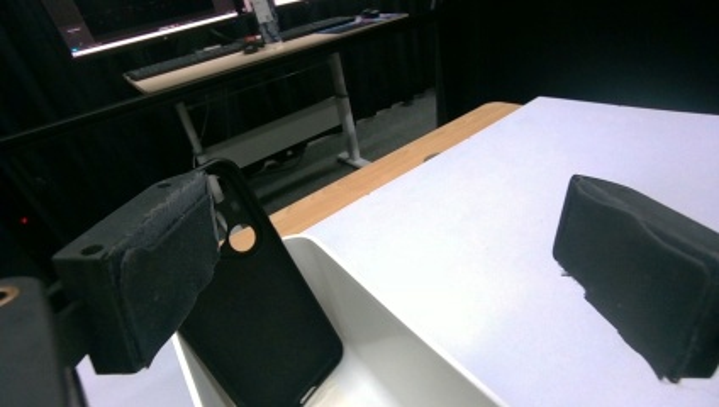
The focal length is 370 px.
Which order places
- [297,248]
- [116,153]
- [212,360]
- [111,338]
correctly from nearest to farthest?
1. [111,338]
2. [212,360]
3. [297,248]
4. [116,153]

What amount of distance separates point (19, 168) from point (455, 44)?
4.889 ft

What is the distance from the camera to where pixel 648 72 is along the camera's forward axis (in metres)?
1.04

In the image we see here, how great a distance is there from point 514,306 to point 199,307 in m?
0.23

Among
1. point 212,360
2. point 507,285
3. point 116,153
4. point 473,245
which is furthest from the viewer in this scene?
point 116,153

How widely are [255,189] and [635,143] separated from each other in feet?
5.87

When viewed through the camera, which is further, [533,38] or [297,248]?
[533,38]

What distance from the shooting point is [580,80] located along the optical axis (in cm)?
122.0

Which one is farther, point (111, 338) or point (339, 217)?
point (339, 217)

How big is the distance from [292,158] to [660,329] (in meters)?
2.24

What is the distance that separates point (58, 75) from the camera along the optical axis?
4.905 ft

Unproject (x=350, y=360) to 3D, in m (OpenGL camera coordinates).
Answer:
(-0.006, -0.112, -0.262)

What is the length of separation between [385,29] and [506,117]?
0.82m

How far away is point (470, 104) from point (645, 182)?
122.7cm

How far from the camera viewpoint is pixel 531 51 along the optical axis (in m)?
1.34

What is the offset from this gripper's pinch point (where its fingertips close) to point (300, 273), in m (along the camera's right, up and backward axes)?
(-0.049, -0.045, -0.135)

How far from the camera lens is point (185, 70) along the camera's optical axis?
121.8 centimetres

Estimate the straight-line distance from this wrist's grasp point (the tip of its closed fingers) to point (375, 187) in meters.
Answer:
0.41

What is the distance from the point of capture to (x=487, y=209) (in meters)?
0.40

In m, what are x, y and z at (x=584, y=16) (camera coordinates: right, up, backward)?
(0.703, 0.587, -1.140)

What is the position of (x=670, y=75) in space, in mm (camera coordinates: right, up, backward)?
(849, 350, -995)

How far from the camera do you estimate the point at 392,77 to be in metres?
2.51

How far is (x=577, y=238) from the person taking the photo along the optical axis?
86 mm

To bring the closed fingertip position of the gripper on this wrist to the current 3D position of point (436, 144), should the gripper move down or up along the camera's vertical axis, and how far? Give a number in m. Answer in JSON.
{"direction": "up", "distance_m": 0.098}

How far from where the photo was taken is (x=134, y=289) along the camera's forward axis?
0.208ft

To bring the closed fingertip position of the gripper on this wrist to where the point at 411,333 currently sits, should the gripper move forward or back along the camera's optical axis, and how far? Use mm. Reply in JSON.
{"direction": "forward", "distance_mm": 62}

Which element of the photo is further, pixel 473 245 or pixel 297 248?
pixel 473 245
